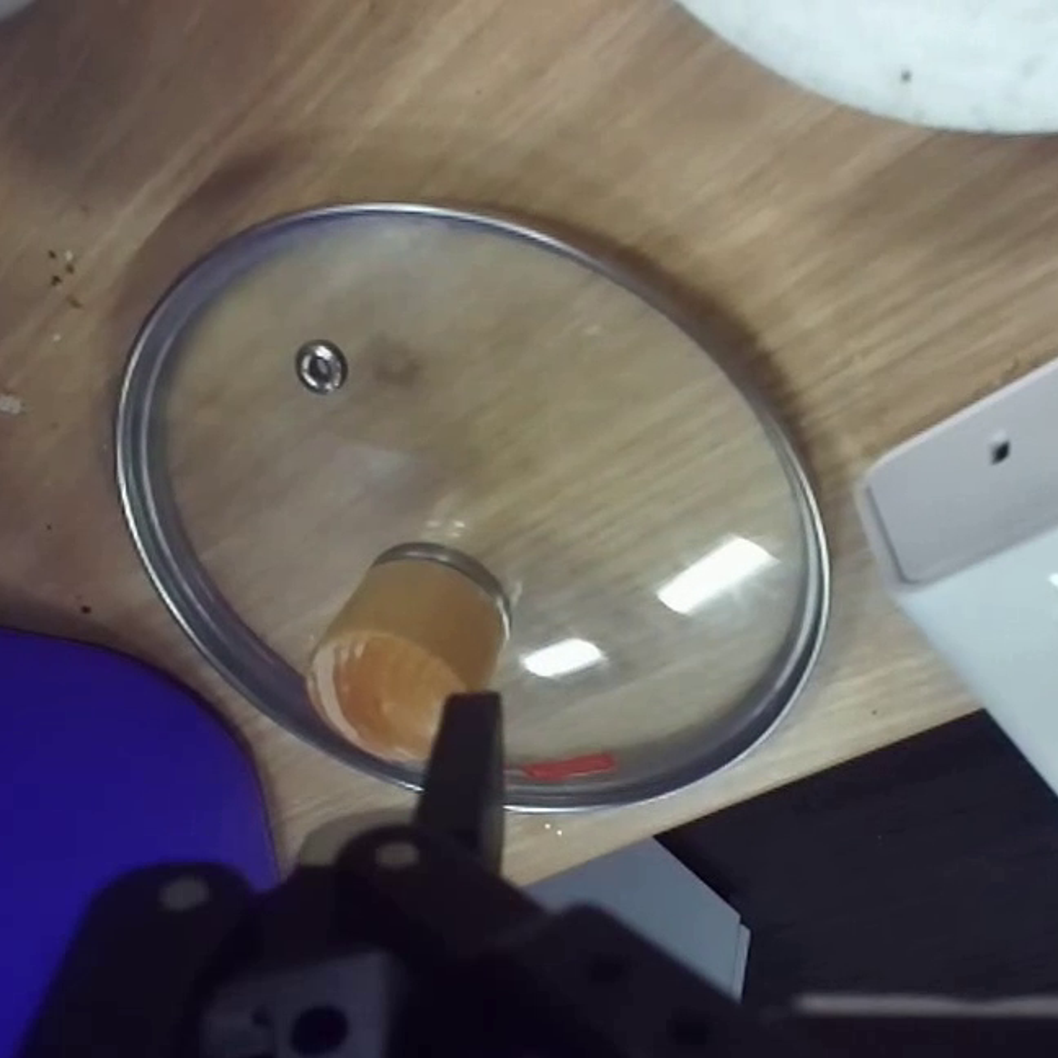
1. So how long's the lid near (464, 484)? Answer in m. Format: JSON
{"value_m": 0.166}
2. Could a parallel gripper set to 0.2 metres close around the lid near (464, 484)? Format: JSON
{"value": true}
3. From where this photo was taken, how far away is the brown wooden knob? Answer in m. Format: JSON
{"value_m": 0.233}
